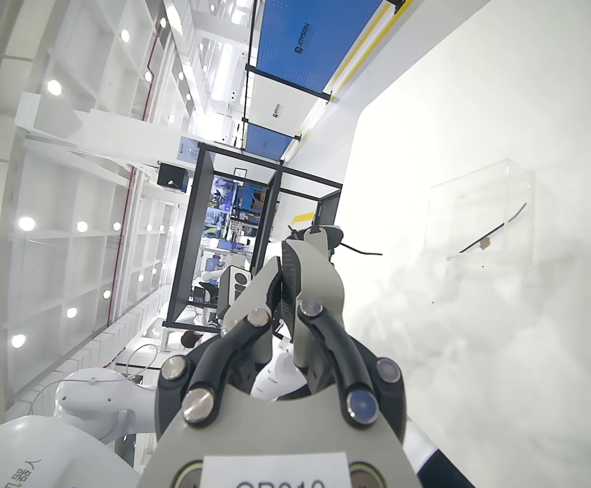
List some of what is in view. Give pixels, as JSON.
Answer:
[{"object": "clear box", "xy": [462, 208]}]

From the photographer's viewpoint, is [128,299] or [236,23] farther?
[128,299]

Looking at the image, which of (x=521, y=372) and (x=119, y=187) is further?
(x=119, y=187)

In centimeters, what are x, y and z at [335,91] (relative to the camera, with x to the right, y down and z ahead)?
(61.9, -198.4, 300.6)

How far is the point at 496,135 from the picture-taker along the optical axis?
0.259 meters

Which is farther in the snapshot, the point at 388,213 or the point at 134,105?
the point at 134,105

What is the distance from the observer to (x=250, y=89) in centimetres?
347.6

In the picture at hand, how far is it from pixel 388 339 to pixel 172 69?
17.703 feet

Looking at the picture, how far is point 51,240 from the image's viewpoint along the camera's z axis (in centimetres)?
265.1

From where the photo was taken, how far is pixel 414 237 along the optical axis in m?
0.356

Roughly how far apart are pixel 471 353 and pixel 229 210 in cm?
452.4

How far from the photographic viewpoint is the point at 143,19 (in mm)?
2985

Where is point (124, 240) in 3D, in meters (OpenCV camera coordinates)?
(-2.959, 0.089, 3.880)

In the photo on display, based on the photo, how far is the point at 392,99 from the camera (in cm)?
51.4

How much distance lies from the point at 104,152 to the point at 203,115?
278.1 cm

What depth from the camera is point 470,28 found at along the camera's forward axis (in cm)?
32.7

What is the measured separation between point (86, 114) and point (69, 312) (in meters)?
2.784

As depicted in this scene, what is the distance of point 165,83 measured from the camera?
3682 mm
